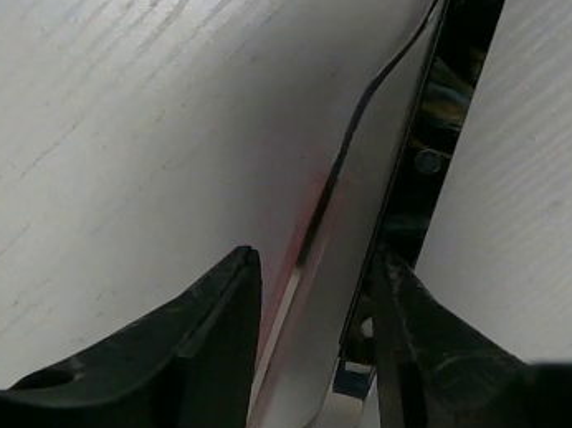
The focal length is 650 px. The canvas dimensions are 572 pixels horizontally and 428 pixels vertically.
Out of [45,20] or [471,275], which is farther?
[471,275]

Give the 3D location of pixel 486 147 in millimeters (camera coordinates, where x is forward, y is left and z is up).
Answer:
(160, -51, 17)

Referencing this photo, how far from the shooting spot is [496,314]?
0.179 metres

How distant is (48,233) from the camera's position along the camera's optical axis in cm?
17.2

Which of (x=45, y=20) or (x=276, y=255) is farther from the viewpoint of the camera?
(x=276, y=255)

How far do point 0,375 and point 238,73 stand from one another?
11.1 centimetres

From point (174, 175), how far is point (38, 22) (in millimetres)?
47

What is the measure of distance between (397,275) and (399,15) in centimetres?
6.3

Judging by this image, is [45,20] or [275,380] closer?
[45,20]

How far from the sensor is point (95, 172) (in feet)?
0.542

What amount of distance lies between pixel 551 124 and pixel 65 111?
11.9 centimetres

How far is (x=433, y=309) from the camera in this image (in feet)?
0.337

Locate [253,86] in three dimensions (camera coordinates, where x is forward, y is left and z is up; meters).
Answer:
(0.155, 0.007, 0.030)

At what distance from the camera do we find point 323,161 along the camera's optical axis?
161 mm

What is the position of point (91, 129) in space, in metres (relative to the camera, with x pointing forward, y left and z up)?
(0.161, 0.047, 0.021)

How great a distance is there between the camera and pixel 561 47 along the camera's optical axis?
0.149m

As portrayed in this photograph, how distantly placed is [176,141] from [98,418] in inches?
4.52

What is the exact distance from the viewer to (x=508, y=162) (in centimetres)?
16.1

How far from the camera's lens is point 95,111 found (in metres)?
0.159

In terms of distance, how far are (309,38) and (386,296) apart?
0.217ft

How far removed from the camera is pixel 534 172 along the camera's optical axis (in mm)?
162
